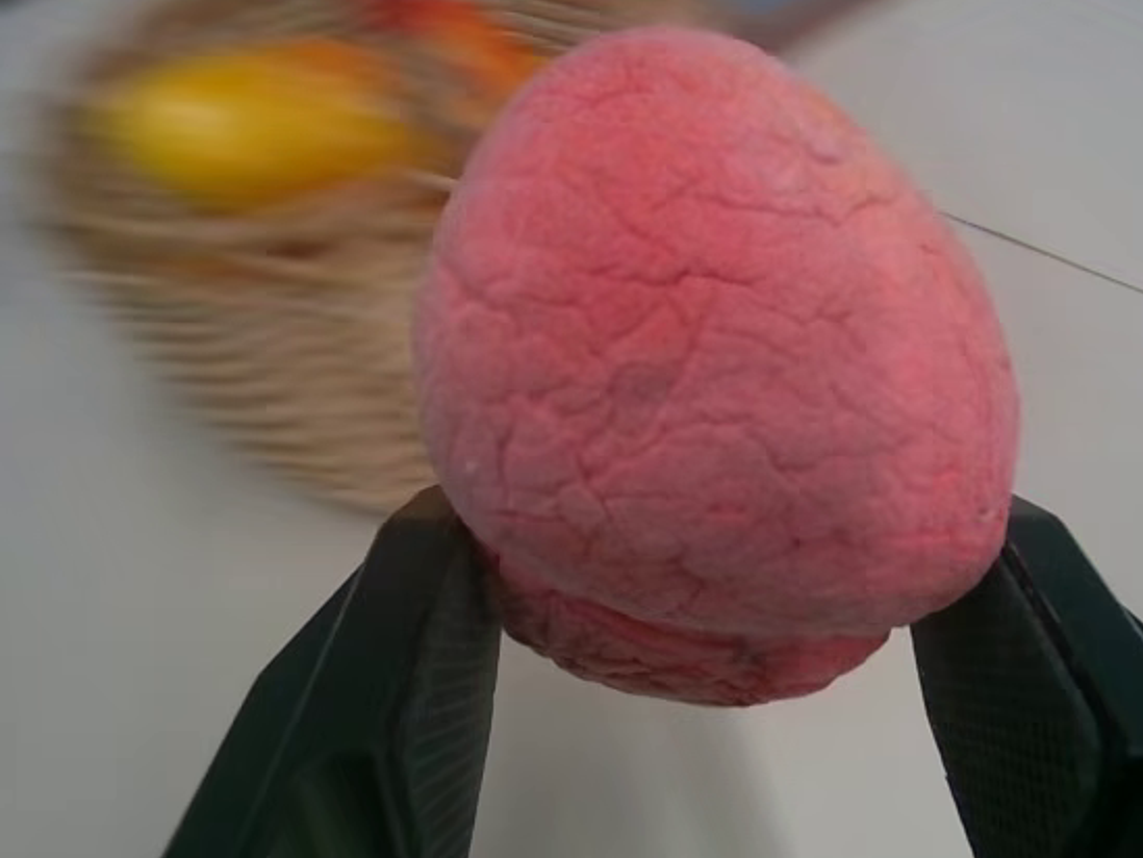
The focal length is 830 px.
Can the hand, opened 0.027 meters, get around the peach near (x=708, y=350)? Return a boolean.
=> false
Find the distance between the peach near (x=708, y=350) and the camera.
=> 0.061 meters.
